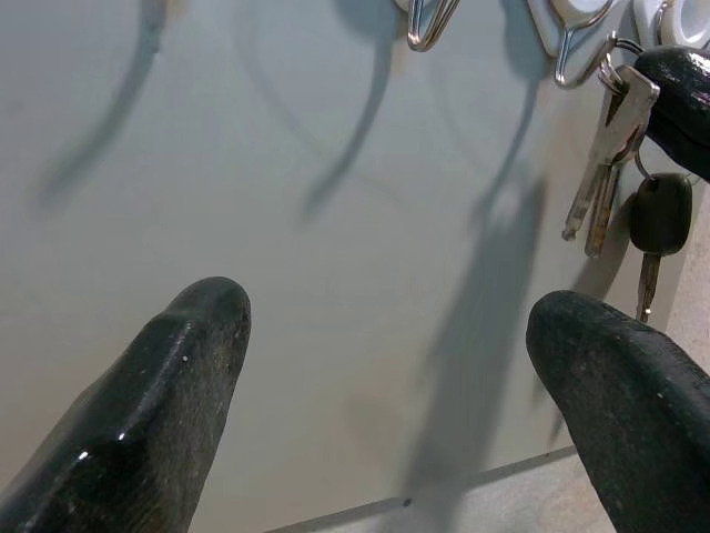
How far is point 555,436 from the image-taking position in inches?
8.36

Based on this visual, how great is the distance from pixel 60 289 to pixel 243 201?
1.87 inches

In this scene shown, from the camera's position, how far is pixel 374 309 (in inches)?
5.73

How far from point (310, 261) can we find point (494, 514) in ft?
0.530

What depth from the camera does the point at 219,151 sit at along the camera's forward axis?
0.113 metres

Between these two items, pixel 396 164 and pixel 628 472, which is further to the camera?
pixel 396 164

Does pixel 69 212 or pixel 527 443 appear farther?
pixel 527 443

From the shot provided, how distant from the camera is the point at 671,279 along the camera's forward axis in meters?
0.219

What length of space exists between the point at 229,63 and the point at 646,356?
0.349ft

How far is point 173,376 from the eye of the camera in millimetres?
64

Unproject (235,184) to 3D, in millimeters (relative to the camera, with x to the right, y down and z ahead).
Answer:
(-33, -20, 117)

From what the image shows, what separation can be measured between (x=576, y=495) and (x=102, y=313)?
9.69 inches

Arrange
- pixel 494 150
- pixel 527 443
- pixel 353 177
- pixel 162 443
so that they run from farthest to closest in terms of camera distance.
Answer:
pixel 527 443 → pixel 494 150 → pixel 353 177 → pixel 162 443

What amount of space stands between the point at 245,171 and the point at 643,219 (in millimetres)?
163

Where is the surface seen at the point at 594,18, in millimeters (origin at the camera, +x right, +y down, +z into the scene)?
(79, -83, 153)

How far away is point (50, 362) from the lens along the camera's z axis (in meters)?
0.108

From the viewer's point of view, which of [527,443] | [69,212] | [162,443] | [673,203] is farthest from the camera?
[527,443]

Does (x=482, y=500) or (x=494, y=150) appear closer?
(x=494, y=150)

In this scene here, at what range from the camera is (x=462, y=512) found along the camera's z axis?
0.650 ft

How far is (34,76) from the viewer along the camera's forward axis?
0.307ft

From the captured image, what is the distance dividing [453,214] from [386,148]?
0.111ft

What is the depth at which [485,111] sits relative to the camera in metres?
0.146

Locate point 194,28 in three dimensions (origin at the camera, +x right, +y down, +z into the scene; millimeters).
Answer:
(-39, -54, 104)
